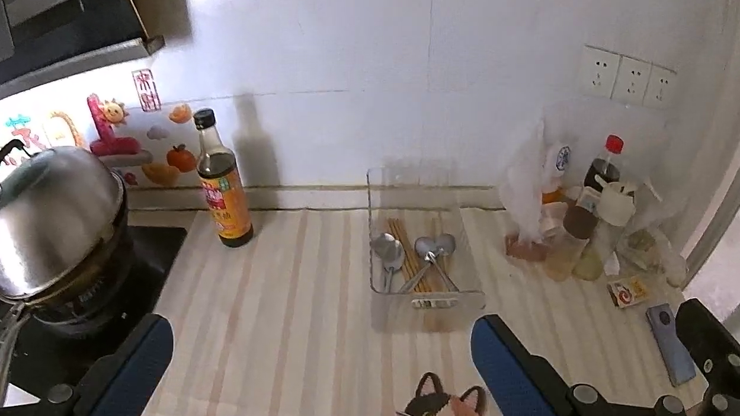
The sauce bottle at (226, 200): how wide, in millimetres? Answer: ~56 mm
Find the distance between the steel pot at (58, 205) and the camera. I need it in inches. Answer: ~14.8 in
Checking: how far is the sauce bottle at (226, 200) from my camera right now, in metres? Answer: ~0.520 m
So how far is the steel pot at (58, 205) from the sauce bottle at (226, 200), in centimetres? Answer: ~24.4 cm
